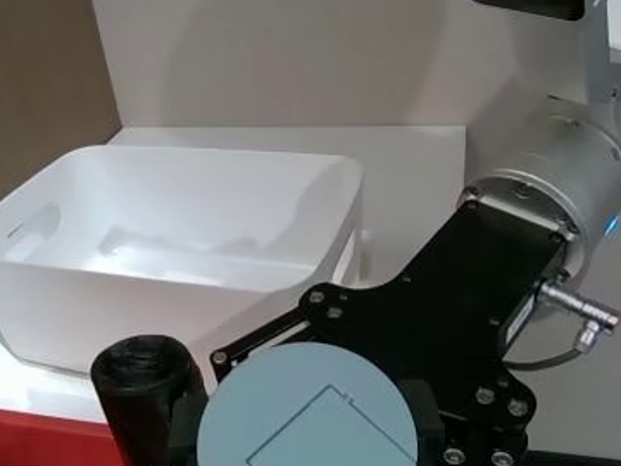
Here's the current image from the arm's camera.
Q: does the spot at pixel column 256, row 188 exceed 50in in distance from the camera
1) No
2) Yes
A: 1
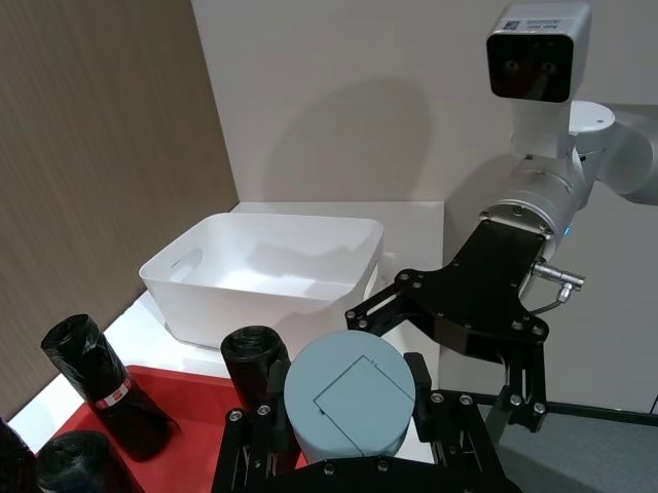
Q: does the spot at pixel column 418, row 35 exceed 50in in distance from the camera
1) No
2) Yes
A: 1
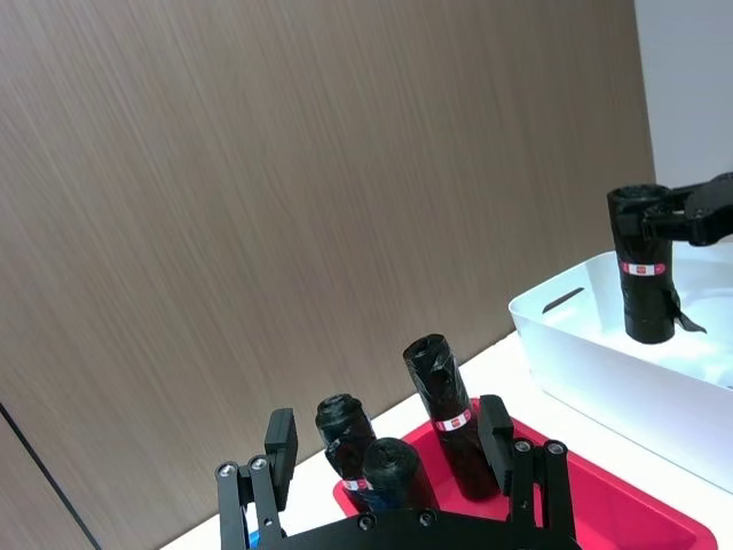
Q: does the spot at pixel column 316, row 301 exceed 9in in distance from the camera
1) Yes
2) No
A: 1
